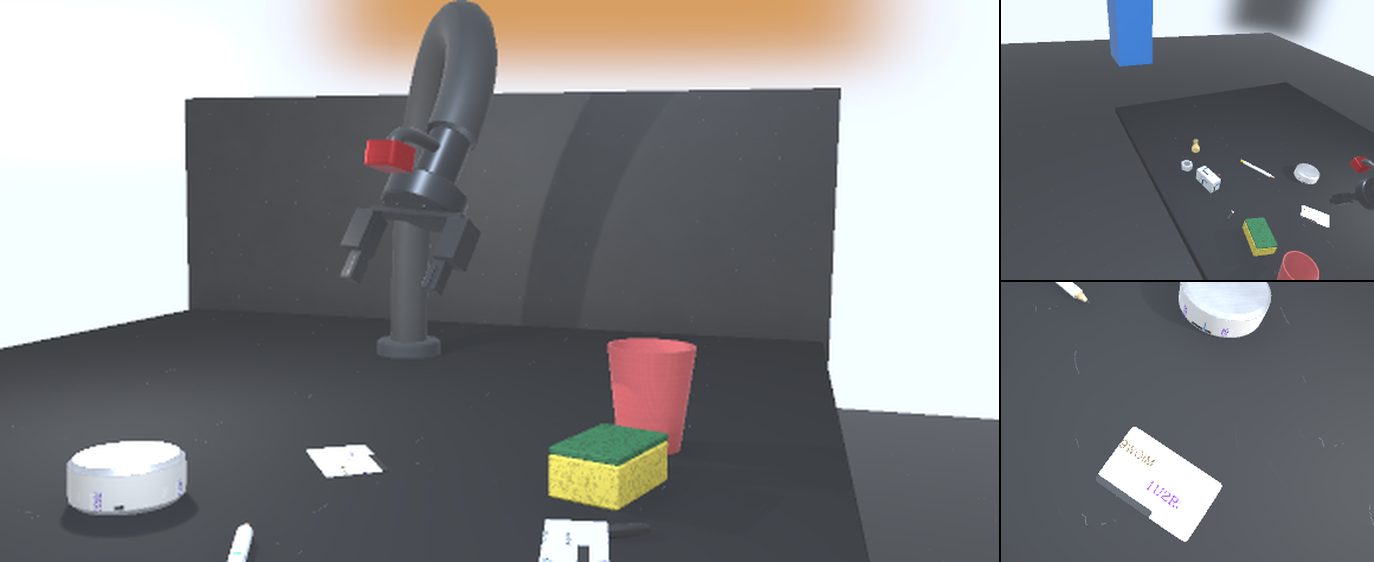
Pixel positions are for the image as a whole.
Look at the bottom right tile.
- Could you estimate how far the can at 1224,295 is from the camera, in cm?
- 28.0 centimetres
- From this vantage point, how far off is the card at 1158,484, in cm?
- 25.0 centimetres
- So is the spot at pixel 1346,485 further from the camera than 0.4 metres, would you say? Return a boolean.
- false
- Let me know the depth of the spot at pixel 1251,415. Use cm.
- 28.2 centimetres
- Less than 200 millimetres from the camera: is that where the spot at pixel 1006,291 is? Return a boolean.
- false
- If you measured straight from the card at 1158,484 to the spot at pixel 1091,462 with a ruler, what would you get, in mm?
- 56 millimetres
